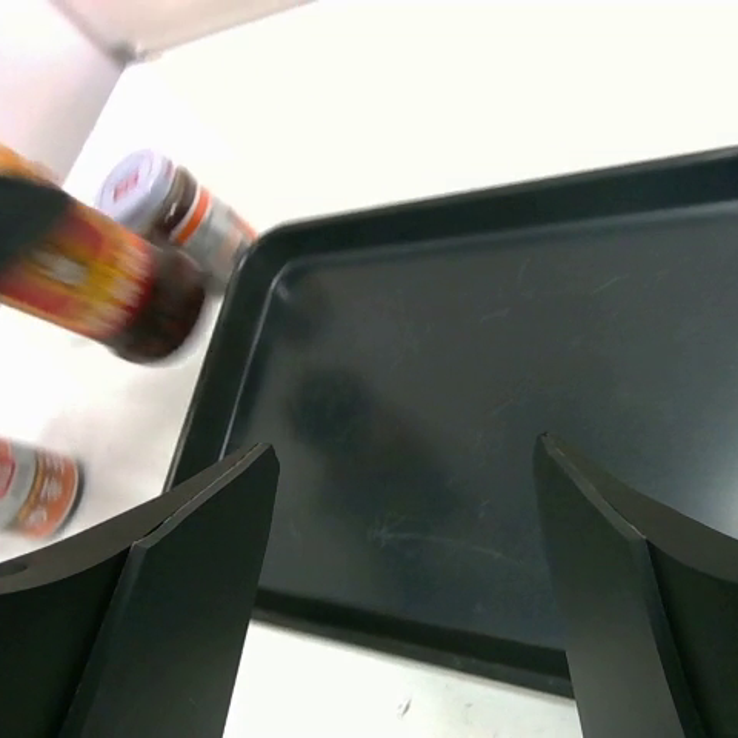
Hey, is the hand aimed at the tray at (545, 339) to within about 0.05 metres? No.
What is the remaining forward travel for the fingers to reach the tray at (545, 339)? 0.130 metres.
